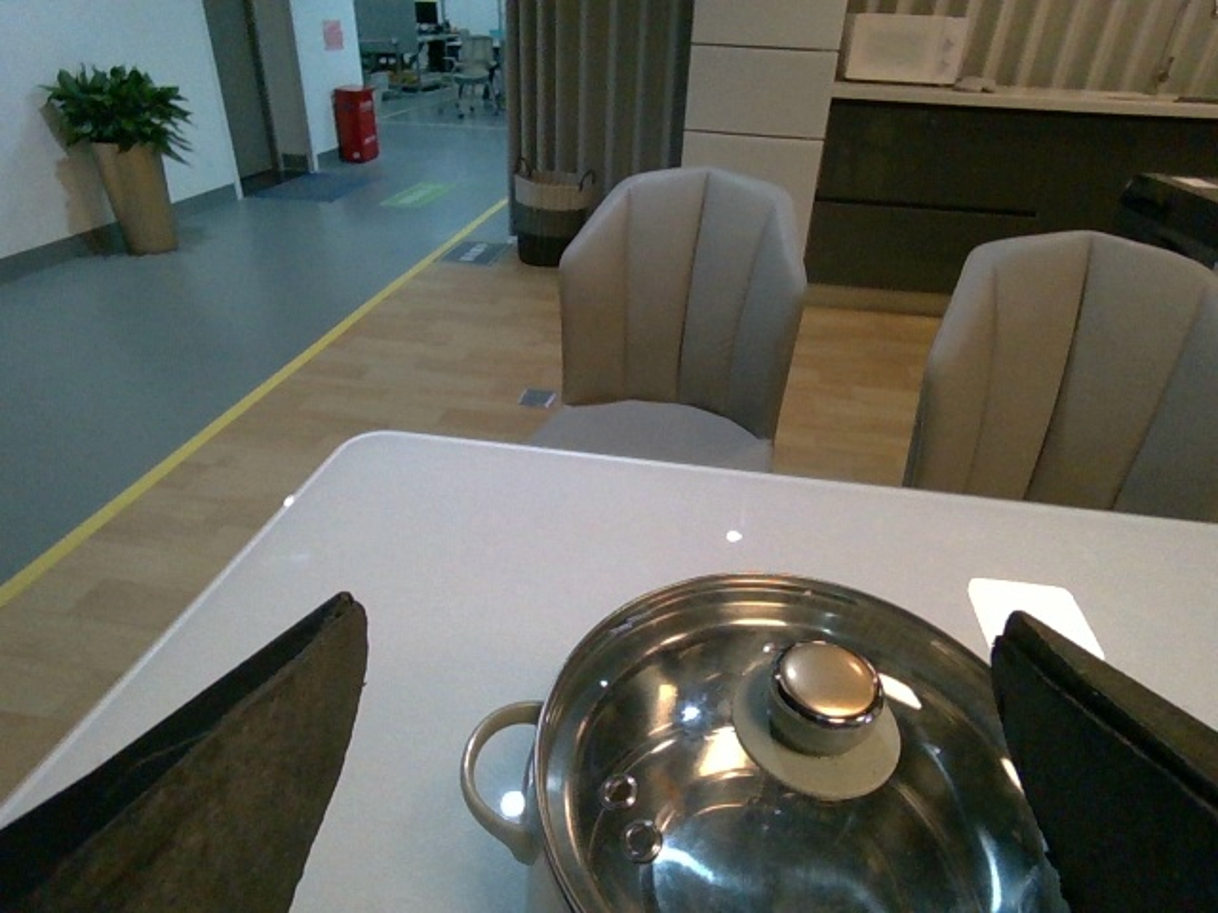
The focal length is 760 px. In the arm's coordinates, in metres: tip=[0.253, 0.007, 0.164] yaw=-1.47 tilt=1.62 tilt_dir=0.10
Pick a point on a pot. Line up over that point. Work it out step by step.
Pot: pixel (758, 742)
Where the gripper would land: below the picture
Gap right in the picture ≈ 0.059 m
Gap up in the picture ≈ 0.147 m
Picture right, in the arm's axes = (cos(yaw), sin(yaw)) = (cos(-1.47), sin(-1.47)) = (0.101, -0.995)
Picture up, in the arm's axes = (-sin(yaw), cos(yaw)) = (0.995, 0.101)
Move = gap right * picture right + gap up * picture up = 0.059 * (0.101, -0.995) + 0.147 * (0.995, 0.101) = (0.152, -0.044) m
Target = tip + move = (0.253, 0.007) + (0.152, -0.044) = (0.405, -0.037) m
Distance to move = sqrt(0.152^2 + (-0.044)^2) = 0.158 m
Already lined up (within 0.02 m)? 0.158 >= 0.02, so no
